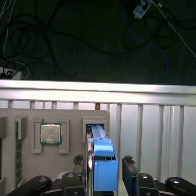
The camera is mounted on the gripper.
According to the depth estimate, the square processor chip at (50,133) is 10.7 inches from the camera.
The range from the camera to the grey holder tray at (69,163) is 11.3 inches.
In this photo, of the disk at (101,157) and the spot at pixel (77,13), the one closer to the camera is the disk at (101,157).
